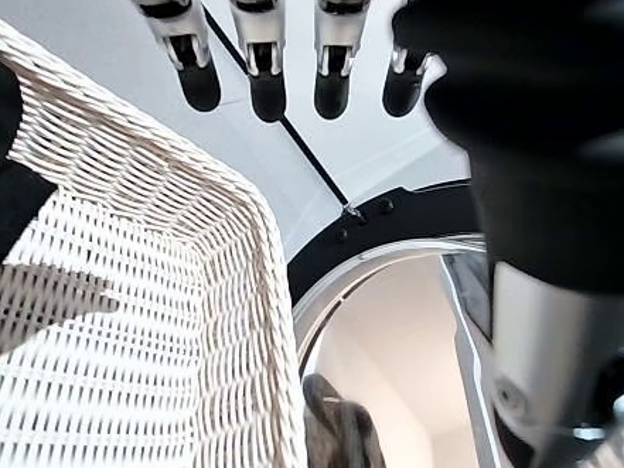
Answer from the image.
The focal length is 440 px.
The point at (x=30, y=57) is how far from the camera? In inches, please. Around 8.9 inches
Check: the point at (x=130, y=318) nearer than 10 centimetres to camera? No
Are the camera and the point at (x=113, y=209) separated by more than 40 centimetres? No
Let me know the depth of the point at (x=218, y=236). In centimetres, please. Around 34.9 centimetres
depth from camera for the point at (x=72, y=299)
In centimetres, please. Around 26.2 centimetres
